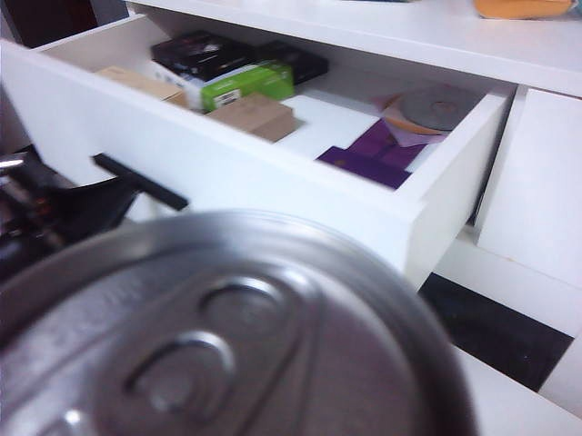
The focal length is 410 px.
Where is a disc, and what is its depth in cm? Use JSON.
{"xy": [437, 108], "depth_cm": 55.2}
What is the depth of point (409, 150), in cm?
50.8
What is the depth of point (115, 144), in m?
0.425
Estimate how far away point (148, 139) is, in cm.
37.8
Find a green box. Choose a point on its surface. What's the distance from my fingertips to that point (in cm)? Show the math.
Where the fingertips would meet: at (257, 377), depth ≈ 9.6 cm
Green box: at (269, 79), depth ≈ 61.2 cm
Ahead = object depth - fingertip depth = 61.2 - 9.6 = 51.6 cm
Right of the fingertips ≈ -3.0 cm
Down from the fingertips ≈ -24.0 cm
Straight-line distance = sqrt(ahead^2 + right^2 + down^2) = sqrt(51.6^2 + (-3.0)^2 + (-24.0)^2) = 57.0 cm
